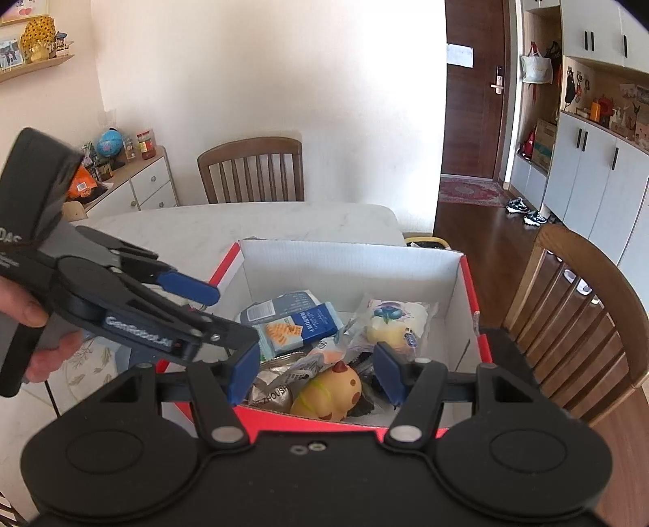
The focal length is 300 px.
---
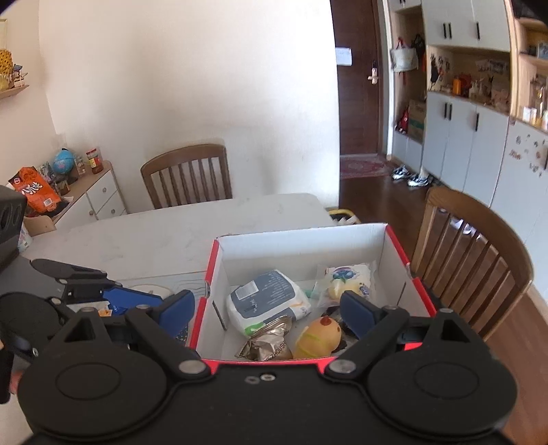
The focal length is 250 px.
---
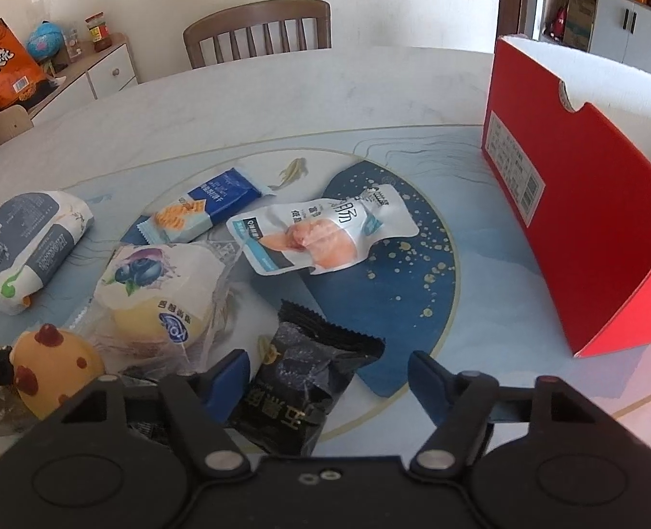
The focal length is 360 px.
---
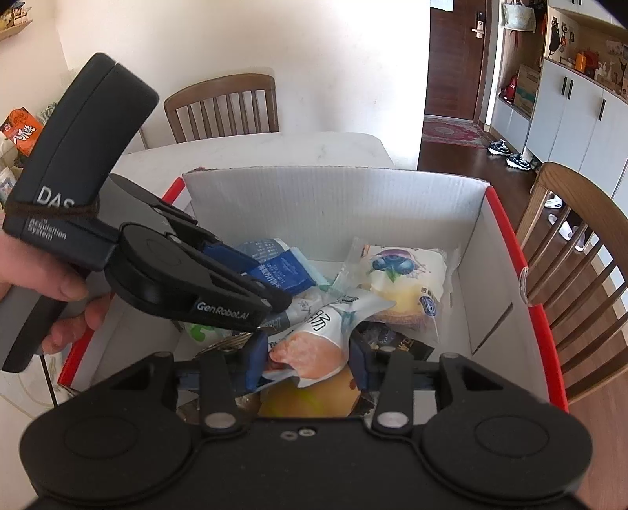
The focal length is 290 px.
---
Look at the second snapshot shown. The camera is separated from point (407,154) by 245.8 cm.
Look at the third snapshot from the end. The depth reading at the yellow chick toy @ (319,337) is 27.6 cm.
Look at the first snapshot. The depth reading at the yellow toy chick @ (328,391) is 24.4 cm.
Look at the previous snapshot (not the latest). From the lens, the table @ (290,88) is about 40.8 cm away.
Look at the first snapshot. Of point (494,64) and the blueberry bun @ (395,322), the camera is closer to the blueberry bun @ (395,322).
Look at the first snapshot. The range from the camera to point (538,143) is 185.0 cm.
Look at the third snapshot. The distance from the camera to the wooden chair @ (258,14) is 89.4 cm.
